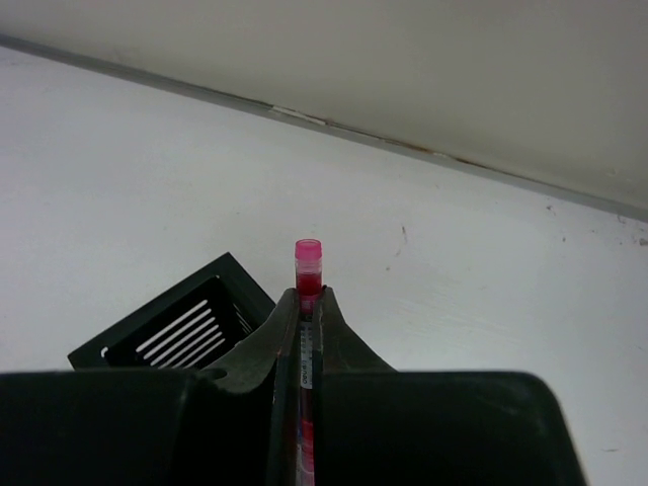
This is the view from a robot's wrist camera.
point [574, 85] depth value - 40.3 centimetres
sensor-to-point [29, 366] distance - 33.5 centimetres
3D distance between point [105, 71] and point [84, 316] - 41.3 centimetres
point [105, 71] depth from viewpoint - 59.2 centimetres
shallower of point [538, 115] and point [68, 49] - point [538, 115]
